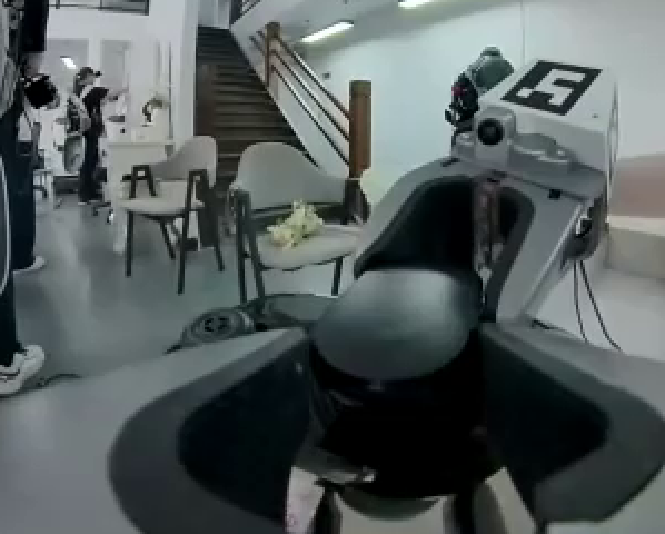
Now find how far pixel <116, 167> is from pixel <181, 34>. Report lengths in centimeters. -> About 97.5 cm.
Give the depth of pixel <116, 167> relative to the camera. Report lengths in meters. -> About 2.031 m.
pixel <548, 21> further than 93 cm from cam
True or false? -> True.
